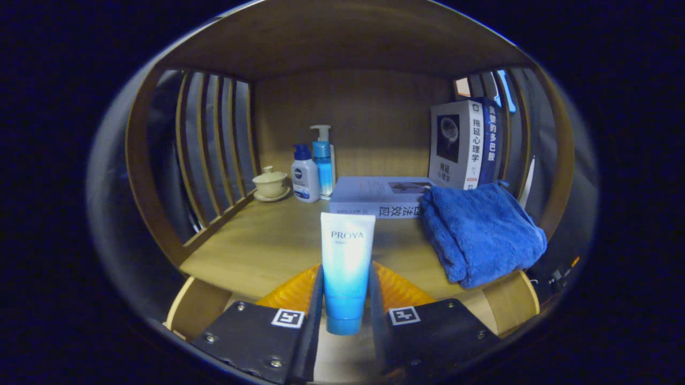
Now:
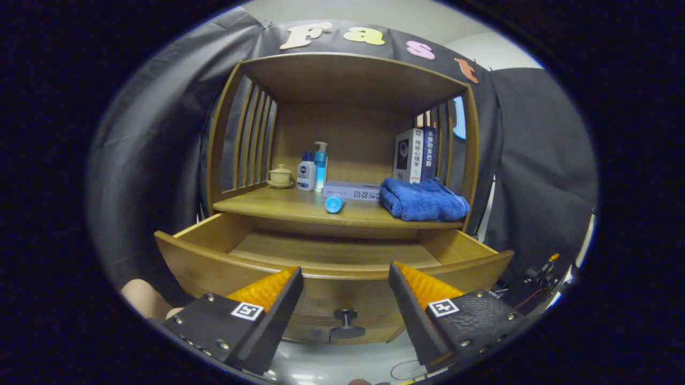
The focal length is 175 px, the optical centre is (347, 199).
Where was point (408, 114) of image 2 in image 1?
[445, 76]
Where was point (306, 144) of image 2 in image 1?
[299, 132]
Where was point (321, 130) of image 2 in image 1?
[319, 107]
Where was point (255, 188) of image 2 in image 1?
[237, 210]
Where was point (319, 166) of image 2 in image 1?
[321, 163]
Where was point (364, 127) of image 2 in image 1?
[381, 95]
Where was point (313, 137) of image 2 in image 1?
[308, 119]
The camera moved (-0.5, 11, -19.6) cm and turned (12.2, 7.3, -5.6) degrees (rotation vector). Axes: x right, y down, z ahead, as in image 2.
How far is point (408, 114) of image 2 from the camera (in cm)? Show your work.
Match in image 1: (445, 76)
Lens distortion: too large to triangulate
Estimated depth ≈ 59.1 cm
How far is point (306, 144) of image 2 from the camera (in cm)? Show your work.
Match in image 1: (299, 132)
Lens distortion: too large to triangulate
Estimated depth ≈ 61.5 cm
